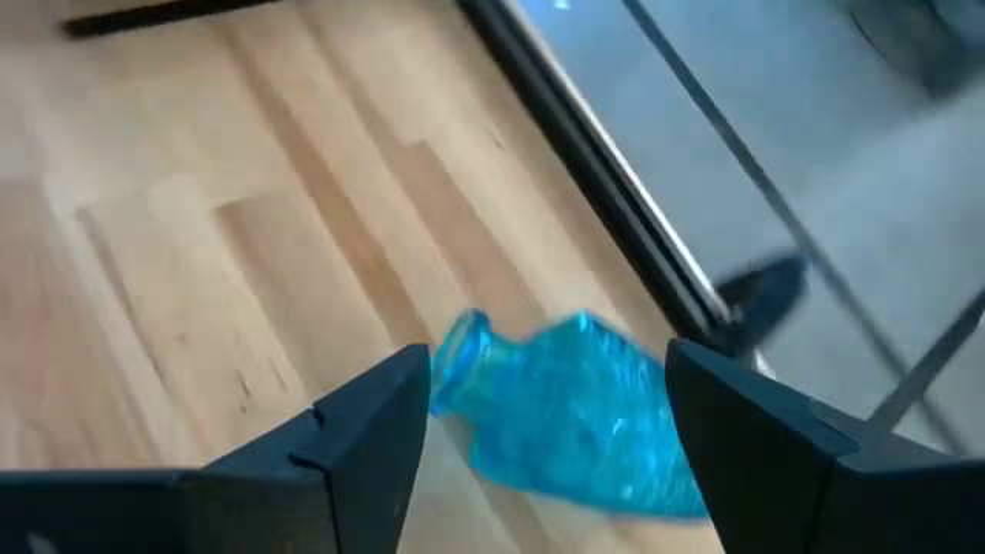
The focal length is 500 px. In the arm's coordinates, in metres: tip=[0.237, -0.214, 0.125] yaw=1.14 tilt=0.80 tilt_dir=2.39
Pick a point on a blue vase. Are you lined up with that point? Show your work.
Blue vase: at (559, 394)
Where the gripper would land if lowered vertically: (435, 426)
Gap right in the image ~ 0.037 m
Gap up in the image ~ 0.007 m
Image right, in the arm's axes = (cos(yaw), sin(yaw)) = (cos(1.14), sin(1.14)) = (0.418, 0.909)
Image up, in the arm's axes = (-sin(yaw), cos(yaw)) = (-0.909, 0.418)
Move = gap right * image right + gap up * image up = 0.037 * (0.418, 0.909) + 0.007 * (-0.909, 0.418) = (0.009, 0.037) m
New position = tip + move = (0.237, -0.214) + (0.009, 0.037) = (0.246, -0.177) m
Distance to move = sqrt(0.009**2 + 0.037**2) = 0.038 m
Lined up (within 0.02 m)? 0.038 >= 0.02, so no
